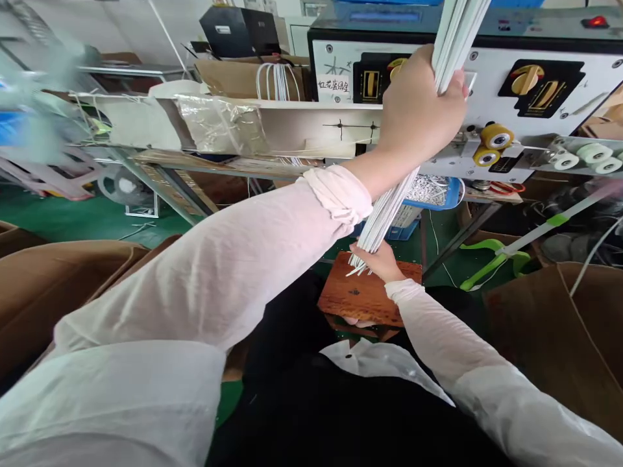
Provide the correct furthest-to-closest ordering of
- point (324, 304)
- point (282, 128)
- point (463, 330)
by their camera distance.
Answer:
1. point (324, 304)
2. point (282, 128)
3. point (463, 330)

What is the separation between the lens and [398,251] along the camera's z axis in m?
1.460

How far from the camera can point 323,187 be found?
0.145 meters

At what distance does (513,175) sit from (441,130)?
38.0 cm

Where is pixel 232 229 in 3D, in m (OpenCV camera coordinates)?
(-0.049, -0.004, 0.148)

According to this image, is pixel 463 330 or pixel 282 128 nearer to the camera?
pixel 463 330

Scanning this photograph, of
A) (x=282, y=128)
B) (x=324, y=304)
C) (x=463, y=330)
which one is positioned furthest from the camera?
(x=324, y=304)

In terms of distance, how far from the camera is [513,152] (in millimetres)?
254

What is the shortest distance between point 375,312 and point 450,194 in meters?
0.420

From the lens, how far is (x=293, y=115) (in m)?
0.395

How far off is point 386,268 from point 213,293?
1.030ft

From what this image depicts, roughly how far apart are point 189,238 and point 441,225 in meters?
1.612

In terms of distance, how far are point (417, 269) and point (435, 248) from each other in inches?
34.17

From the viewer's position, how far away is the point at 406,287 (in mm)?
341

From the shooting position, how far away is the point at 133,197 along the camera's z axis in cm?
171.2

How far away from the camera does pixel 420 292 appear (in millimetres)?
338

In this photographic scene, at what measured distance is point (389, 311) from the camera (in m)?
0.499

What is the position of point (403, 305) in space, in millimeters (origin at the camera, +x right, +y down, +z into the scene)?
(168, 177, 350)

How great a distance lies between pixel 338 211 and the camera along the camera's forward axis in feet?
0.493

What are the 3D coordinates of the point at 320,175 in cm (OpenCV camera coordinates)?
(0.7, -5.5, 14.6)

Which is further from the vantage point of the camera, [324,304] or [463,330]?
[324,304]

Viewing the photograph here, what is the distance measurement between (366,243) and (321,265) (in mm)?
271
